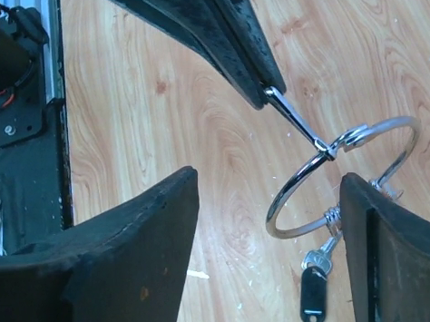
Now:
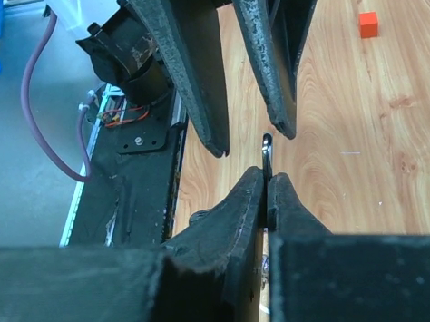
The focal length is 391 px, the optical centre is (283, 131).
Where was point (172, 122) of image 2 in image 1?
[47, 100]
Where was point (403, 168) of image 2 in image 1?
[305, 93]
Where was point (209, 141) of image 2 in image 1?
moved
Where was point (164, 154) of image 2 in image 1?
[45, 138]
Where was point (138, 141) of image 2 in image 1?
[9, 130]
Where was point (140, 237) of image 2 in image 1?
[36, 235]
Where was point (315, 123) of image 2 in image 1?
[207, 67]
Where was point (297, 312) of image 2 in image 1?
on the gripper
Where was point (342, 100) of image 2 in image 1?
hidden
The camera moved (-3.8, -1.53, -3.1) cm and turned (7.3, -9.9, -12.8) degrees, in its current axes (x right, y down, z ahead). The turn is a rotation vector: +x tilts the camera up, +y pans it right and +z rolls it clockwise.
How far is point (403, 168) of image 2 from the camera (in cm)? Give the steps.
Same point in image 1: (305, 93)
Lens distortion: small
Without the rotation = (305, 93) rotated by (-7.3, 9.9, 12.8) degrees = (376, 156)
Parallax in x = 376 - 403 = -27 px
Pixels from centre = 376 - 283 = 93 px
Depth = (focal length * move right - pixels from centre * move ahead) / parallax = (391 * (-3.8) - 93 * (-3.1)) / (-27) = (-1485.8 - (-288.3)) / (-27) = -1197.5 / (-27) = 44.4 cm
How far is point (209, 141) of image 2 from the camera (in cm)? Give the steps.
Same point in image 1: it moved, so can't triangulate
Estimated depth ~ 12.4 cm
